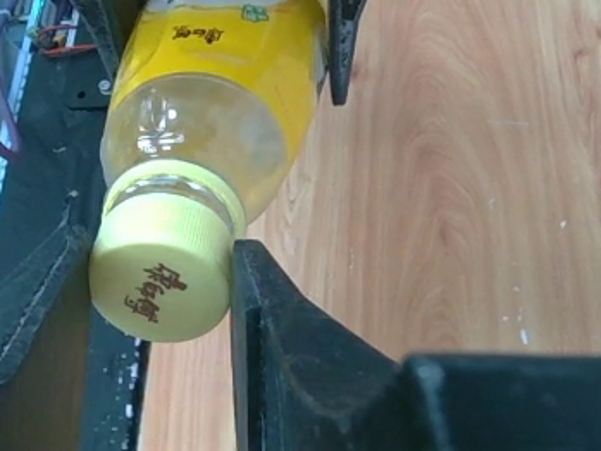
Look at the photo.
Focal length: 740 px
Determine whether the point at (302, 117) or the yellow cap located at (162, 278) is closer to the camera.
yellow cap located at (162, 278)
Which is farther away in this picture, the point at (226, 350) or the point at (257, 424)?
point at (226, 350)
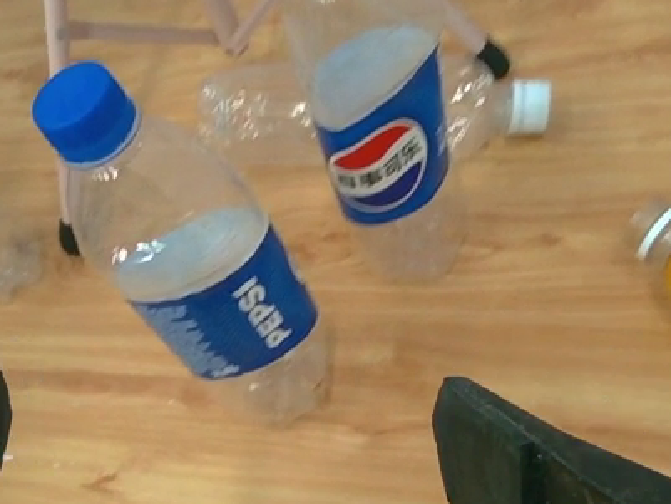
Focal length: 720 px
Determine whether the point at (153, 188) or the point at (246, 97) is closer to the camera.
point at (153, 188)
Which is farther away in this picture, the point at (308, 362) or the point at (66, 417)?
point at (66, 417)
